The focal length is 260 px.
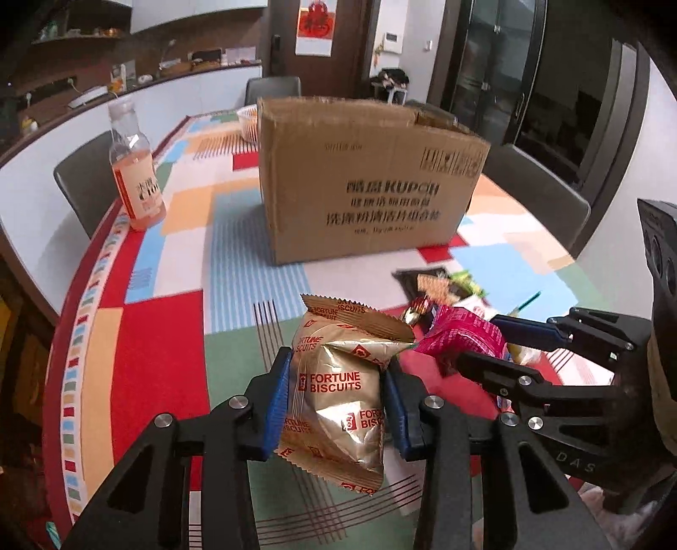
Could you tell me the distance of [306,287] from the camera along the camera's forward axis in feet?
0.836

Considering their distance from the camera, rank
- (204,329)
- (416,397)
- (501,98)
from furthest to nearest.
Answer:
(501,98), (204,329), (416,397)

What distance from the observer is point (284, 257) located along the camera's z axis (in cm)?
25.6

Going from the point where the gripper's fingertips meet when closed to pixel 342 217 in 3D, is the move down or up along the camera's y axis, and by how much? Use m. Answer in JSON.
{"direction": "up", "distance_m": 0.101}

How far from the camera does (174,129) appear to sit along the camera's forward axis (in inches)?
27.38

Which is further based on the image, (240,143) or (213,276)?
(240,143)

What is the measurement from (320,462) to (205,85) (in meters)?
2.119

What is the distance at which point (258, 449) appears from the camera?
6.3 cm

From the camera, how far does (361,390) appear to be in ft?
0.318

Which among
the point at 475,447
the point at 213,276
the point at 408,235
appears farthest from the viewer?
the point at 408,235

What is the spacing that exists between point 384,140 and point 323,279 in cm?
14.6

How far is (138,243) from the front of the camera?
274 millimetres

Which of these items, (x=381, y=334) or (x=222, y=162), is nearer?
(x=381, y=334)

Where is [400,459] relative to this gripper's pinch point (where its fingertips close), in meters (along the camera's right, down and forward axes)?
(0.047, 0.090, 0.024)

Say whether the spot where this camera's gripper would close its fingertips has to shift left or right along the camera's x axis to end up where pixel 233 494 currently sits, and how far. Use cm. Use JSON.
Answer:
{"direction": "left", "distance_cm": 2.3}

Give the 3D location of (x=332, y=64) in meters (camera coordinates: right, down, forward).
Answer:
(-0.029, -2.063, 1.752)

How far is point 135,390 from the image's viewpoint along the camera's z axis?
158 mm

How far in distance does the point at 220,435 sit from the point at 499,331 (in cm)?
16.0

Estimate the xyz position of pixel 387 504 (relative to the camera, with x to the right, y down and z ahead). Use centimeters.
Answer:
(3.6, 14.9, 13.1)

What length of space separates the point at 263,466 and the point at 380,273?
0.216 metres

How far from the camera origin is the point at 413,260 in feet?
0.981

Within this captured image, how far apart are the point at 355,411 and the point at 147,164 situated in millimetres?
366

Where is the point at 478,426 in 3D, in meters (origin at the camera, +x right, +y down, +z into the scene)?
(0.046, 0.045, 0.066)

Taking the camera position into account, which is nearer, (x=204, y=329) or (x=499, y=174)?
(x=204, y=329)

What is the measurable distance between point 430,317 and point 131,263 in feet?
1.140

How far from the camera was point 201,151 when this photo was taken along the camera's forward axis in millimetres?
497

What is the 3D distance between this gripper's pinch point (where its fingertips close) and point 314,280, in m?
0.139
